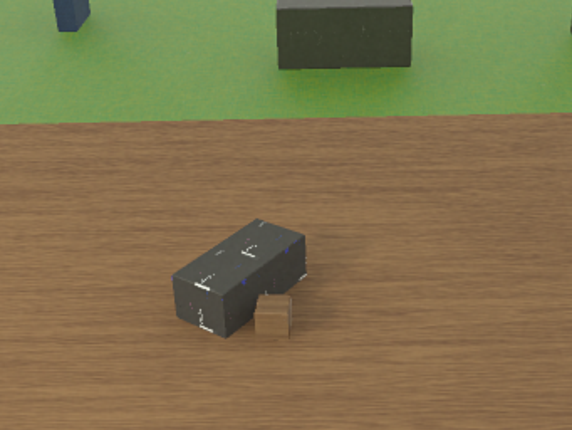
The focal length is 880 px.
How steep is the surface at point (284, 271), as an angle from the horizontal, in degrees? 90
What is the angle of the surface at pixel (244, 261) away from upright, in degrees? 90
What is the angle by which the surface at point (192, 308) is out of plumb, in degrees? 0
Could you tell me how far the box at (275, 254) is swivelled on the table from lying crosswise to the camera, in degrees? 53
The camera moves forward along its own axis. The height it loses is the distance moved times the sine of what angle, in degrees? 29
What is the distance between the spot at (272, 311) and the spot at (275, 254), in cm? 5.8
